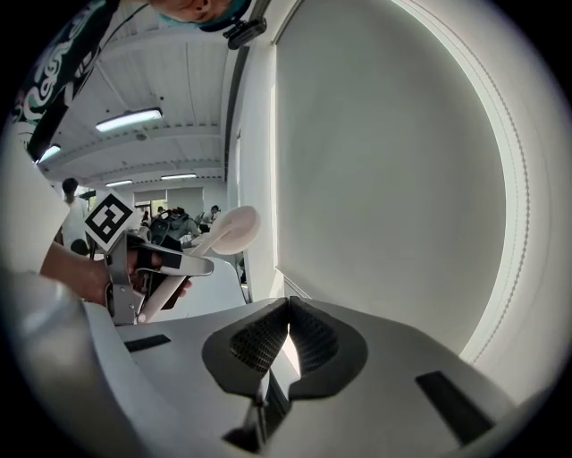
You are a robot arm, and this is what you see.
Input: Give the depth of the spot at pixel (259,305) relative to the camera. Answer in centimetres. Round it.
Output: 9 cm
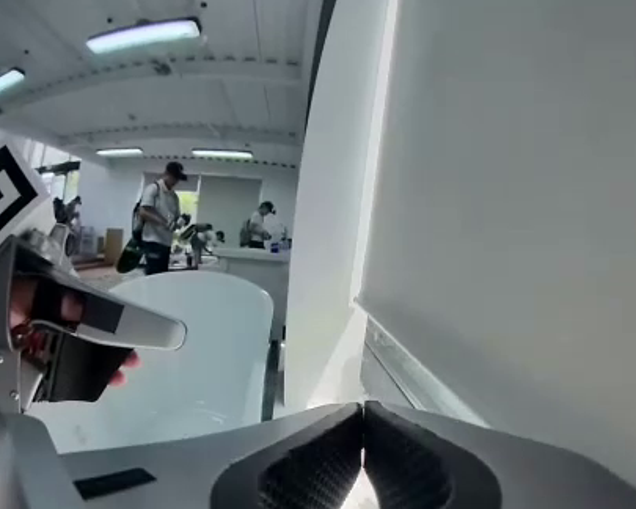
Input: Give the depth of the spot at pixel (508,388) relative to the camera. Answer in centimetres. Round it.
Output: 13 cm
